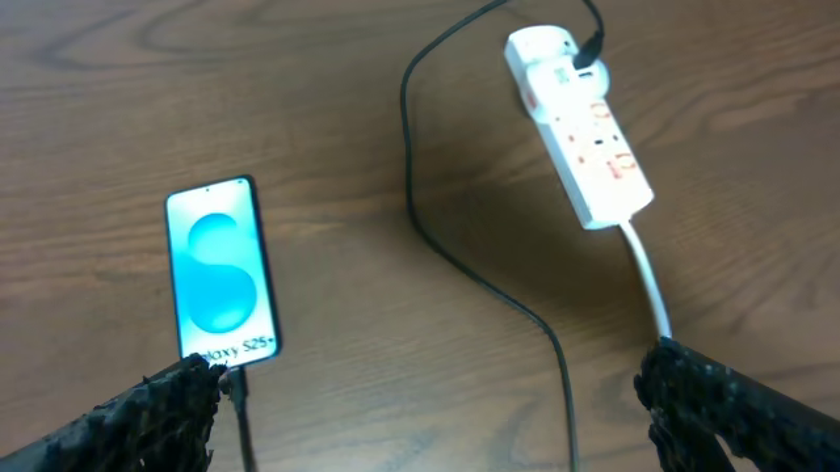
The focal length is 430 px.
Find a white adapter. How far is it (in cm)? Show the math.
Pixel: (605, 182)
Endpoints: (542, 138), (609, 111)
Size in the image = sqrt((609 - 542)^2 + (138 - 111)^2) = 72 px
True size ≈ 6.6 cm
Depth = focal length * true size / size in the image = 430 * 6.6 / 72 = 39.4 cm
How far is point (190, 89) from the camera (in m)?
0.413
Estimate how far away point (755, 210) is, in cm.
38.7
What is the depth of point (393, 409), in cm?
32.8
